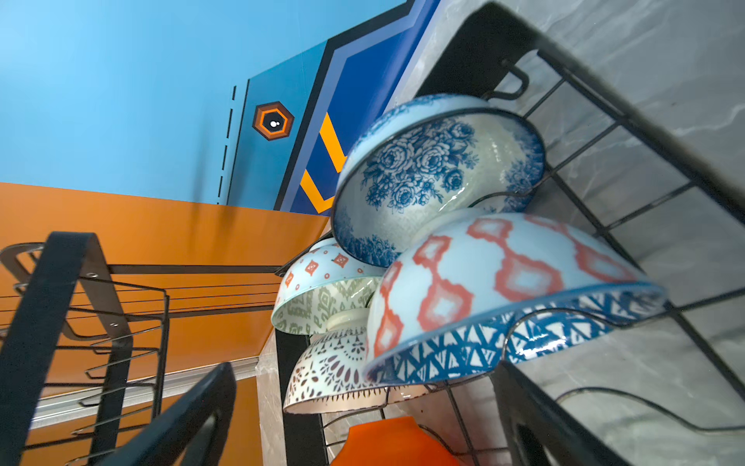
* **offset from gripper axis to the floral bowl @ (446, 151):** Right by 5.8 centimeters, up by 5.1 centimeters.
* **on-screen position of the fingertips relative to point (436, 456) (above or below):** Above.
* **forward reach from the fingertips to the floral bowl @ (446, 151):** 11.7 centimeters.
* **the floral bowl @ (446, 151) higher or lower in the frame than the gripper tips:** Higher.
